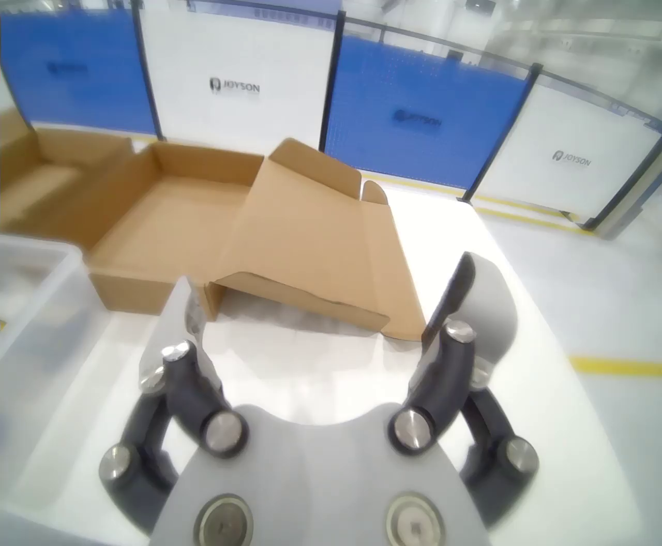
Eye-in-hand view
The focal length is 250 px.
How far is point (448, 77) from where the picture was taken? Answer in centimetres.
182.3
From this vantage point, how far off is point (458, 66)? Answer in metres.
1.772
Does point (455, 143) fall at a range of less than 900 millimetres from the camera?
No
